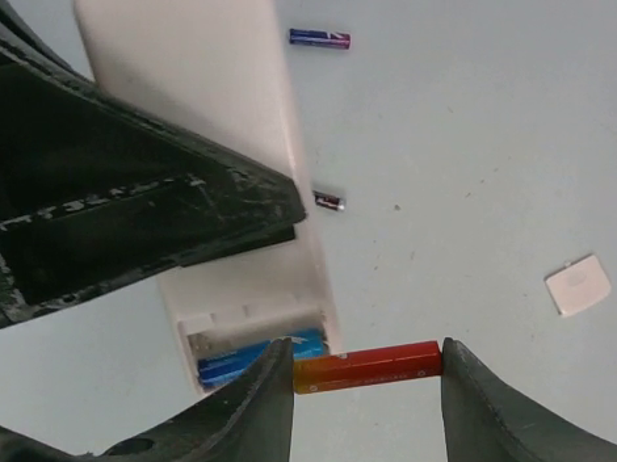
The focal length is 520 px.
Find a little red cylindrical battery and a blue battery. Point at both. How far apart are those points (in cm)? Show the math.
Little red cylindrical battery: at (418, 360), depth: about 14.3 cm
Blue battery: at (298, 36), depth: about 35.6 cm
Difference across the image: about 20.9 cm
Depth difference = 35.6 - 14.3 = 21.3 cm
Total distance = sqrt(difference across the image^2 + depth difference^2) = sqrt(20.9^2 + 21.3^2) = 29.8 cm
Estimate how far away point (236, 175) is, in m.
0.144
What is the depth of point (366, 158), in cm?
37.1
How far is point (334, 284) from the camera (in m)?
0.365
